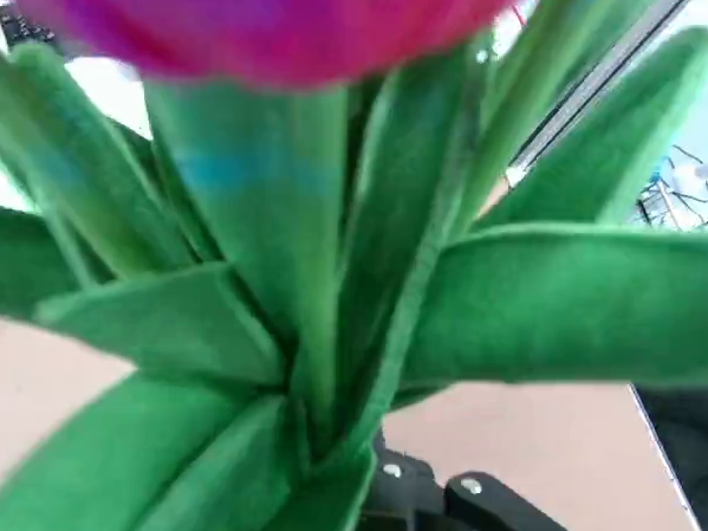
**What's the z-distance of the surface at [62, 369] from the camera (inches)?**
24.9 in

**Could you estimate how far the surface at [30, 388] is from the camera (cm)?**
62.0 cm

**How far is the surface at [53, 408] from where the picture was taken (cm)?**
61.6 cm

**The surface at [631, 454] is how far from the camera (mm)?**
697 mm

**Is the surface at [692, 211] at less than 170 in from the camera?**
yep

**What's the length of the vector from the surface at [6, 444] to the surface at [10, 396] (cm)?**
6.1 cm

